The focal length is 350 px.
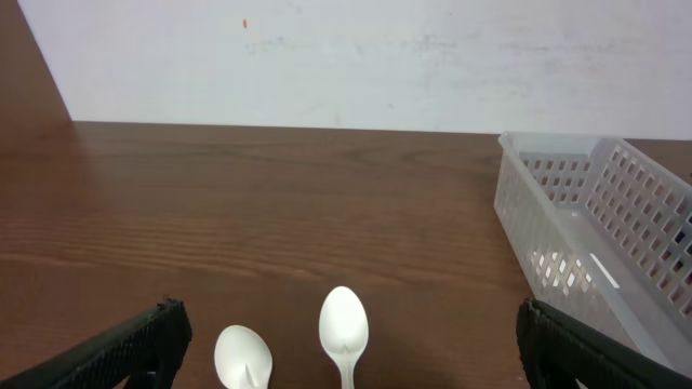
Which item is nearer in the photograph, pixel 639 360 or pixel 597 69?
pixel 639 360

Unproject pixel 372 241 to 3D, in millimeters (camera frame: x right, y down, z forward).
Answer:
(24, 48, 365)

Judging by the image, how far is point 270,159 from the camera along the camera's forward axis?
1.682 ft

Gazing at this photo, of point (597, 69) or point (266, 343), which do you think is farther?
point (597, 69)

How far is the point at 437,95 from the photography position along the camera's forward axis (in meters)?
0.554

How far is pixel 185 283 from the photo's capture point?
31.3 cm

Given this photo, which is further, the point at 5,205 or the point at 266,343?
the point at 5,205

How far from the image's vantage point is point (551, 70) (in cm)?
52.5

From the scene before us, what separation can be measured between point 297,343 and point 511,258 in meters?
0.221

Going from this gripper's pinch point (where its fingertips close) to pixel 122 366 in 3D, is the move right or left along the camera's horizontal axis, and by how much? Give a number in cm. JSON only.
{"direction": "left", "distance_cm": 4.5}

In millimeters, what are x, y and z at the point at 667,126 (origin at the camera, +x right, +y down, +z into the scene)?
(525, -113, 574)

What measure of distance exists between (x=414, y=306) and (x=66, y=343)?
271 millimetres

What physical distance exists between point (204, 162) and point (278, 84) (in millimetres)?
168

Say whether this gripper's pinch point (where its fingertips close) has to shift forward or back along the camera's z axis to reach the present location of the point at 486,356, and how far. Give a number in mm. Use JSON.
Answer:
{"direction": "forward", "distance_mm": 163}

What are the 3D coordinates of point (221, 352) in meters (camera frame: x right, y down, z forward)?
(-0.093, 0.115, 0.254)

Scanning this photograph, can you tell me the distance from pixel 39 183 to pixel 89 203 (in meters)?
0.102

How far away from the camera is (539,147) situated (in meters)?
0.375

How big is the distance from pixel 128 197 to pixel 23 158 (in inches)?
8.95

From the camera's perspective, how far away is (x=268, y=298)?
0.300 metres

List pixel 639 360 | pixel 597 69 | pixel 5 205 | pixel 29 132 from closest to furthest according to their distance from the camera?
pixel 639 360
pixel 5 205
pixel 597 69
pixel 29 132

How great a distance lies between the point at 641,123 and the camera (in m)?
0.572

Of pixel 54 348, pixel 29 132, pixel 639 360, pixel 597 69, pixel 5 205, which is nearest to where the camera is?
pixel 639 360

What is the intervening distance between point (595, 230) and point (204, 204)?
440 millimetres

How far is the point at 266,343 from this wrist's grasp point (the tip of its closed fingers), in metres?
0.196

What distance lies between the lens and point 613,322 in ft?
0.630

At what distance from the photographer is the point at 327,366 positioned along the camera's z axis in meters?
0.250

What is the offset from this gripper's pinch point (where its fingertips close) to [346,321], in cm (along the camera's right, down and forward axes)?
(-0.1, 6.2, 17.1)
